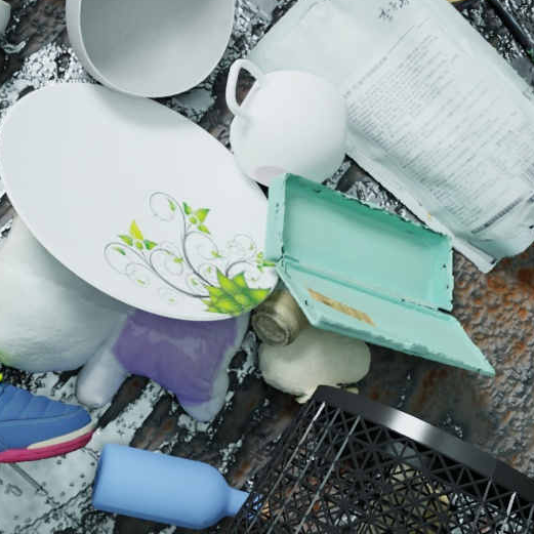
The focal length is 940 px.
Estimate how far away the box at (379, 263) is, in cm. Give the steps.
Edge pixels: (272, 181), (492, 375)
Actual span ≈ 21.7 cm
Span in pixels = √((492 - 272)² + (375 - 181)²) = 293 px
Depth = focal length · actual span / span in pixels = 940 · 21.7 / 293 = 69.6 cm
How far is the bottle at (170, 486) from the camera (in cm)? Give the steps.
Edge pixels: (95, 475), (242, 505)
Actual span ≈ 11.1 cm
Span in pixels = √((242 - 95)² + (505 - 475)²) = 150 px
Depth = focal length · actual span / span in pixels = 940 · 11.1 / 150 = 69.6 cm
